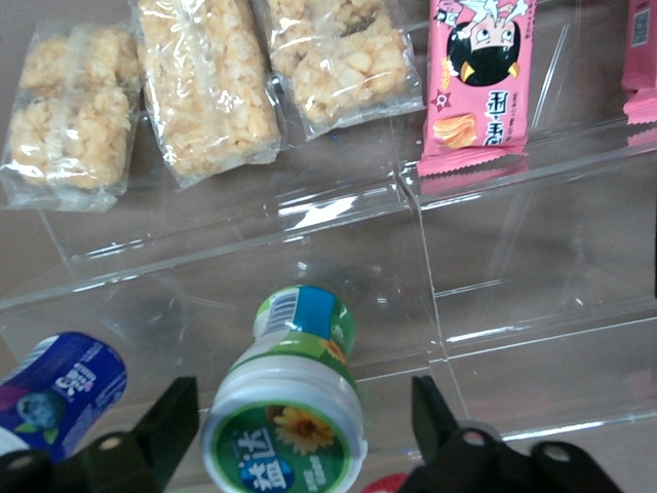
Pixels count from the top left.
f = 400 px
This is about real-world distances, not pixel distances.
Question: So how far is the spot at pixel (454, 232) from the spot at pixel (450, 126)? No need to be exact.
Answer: around 0.09 m

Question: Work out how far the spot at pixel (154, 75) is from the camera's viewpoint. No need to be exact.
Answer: around 0.23 m

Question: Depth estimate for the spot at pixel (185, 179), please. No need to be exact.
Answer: around 0.23 m

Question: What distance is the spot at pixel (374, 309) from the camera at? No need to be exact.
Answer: around 0.29 m

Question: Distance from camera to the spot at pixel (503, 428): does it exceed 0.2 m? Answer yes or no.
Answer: yes

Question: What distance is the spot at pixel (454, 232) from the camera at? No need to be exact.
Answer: around 0.28 m

